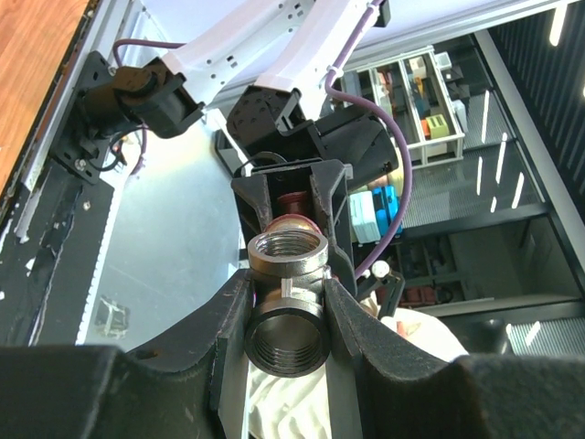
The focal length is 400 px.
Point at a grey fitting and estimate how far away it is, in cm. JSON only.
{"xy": [286, 334], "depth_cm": 11.5}
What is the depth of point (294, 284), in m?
0.121
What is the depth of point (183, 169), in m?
0.747
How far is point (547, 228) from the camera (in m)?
4.022
